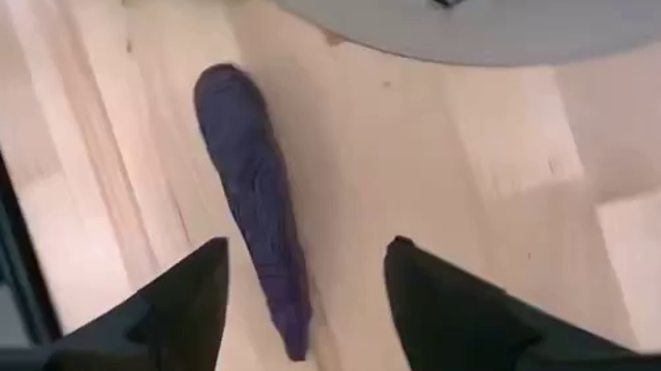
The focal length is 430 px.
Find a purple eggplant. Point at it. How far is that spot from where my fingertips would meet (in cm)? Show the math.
Where the fingertips would meet: at (314, 256), depth: about 10.9 cm
Purple eggplant: at (242, 149), depth: about 20.5 cm
Forward = object depth - fingertip depth = 20.5 - 10.9 = 9.6 cm
Right of the fingertips: about -2.5 cm
Down from the fingertips: about -3.5 cm
Total distance = sqrt(forward^2 + right^2 + down^2) = sqrt(9.6^2 + (-2.5)^2 + (-3.5)^2) = 10.5 cm
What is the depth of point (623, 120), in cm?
19.4
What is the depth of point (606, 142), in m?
0.197
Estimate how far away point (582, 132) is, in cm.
19.9
